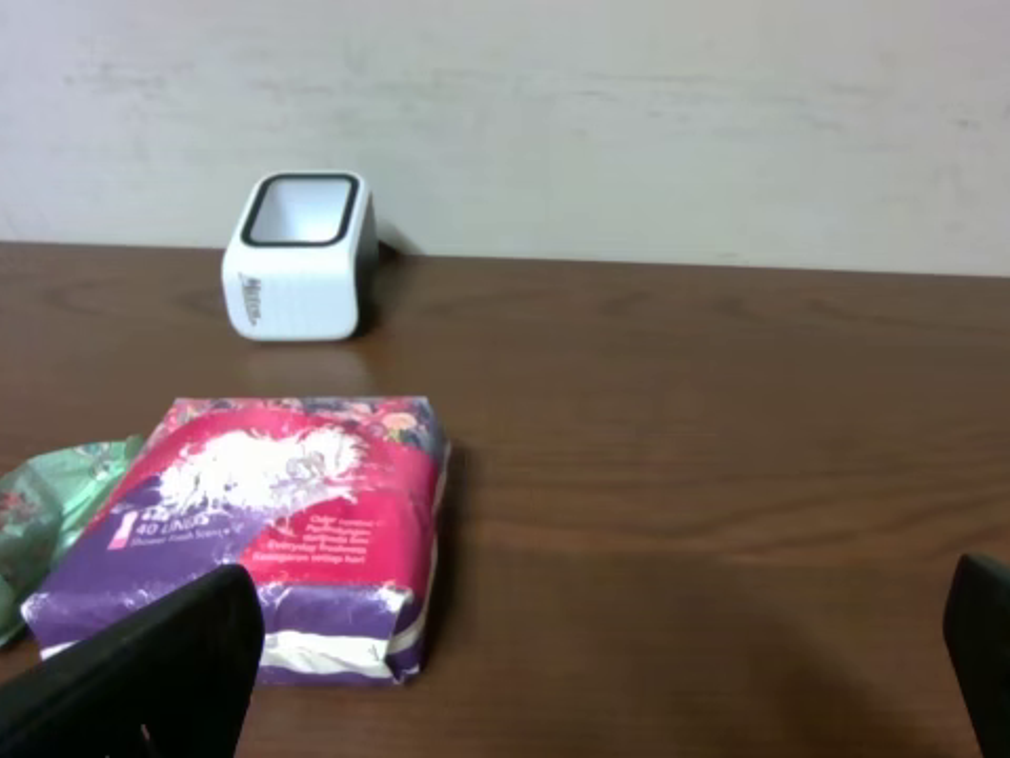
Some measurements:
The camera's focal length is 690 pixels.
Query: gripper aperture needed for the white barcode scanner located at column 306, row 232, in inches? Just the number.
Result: 3.4
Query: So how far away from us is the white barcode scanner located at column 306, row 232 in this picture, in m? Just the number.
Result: 0.472
